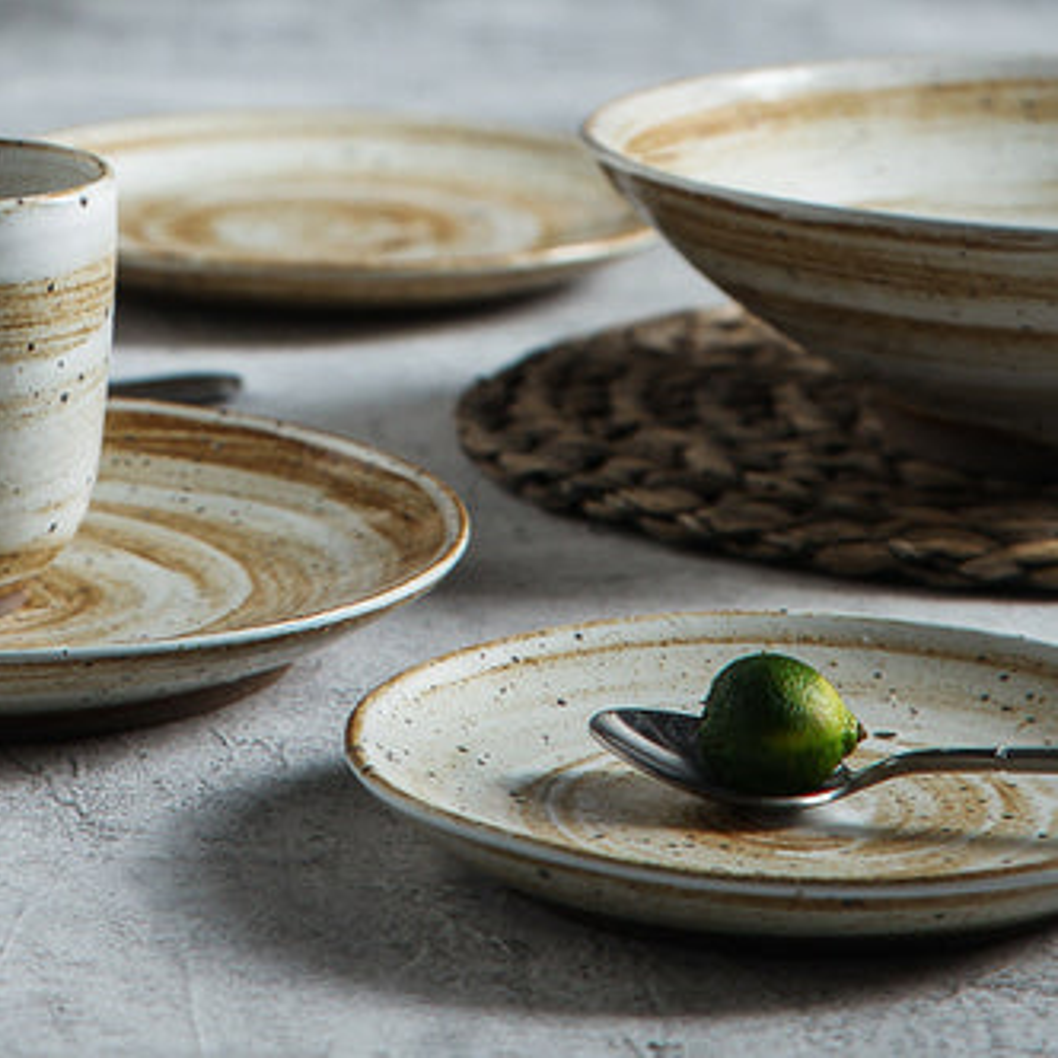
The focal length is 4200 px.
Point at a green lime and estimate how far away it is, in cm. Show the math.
Location: (775, 724)
Opposite edges: (699, 721), (862, 731)
Size in the image = √((862 − 699)² + (731 − 721)²) = 163 px
Actual size ≈ 2.9 cm
Distance = focal length × actual size / size in the image = 4200 × 2.9 / 163 = 74.7 cm
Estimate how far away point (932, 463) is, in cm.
97.1
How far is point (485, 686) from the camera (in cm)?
79.3
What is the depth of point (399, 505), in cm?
88.5
